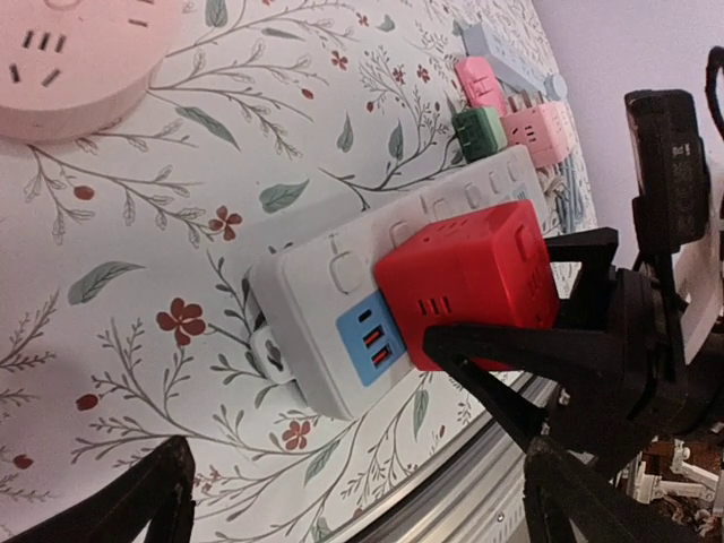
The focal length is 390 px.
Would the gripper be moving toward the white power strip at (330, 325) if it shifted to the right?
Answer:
no
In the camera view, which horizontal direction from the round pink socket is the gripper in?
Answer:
right
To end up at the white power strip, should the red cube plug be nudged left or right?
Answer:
left
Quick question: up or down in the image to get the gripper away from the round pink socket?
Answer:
down
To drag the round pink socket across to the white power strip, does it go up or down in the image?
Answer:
down
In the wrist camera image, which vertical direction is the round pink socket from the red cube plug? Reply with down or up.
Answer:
up
